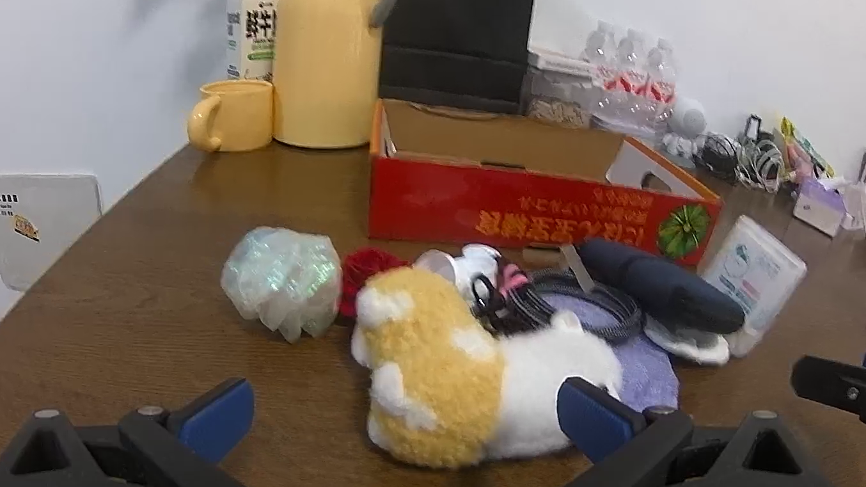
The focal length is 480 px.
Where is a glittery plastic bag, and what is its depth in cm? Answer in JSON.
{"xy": [283, 276], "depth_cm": 24.2}
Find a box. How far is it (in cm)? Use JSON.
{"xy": [457, 175], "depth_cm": 35.8}
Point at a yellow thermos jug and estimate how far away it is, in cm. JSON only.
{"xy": [332, 7], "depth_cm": 50.4}
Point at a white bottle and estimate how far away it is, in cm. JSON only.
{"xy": [631, 63], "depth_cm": 74.6}
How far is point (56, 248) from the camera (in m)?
0.93
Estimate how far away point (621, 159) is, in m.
0.57
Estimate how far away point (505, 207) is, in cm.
37.3
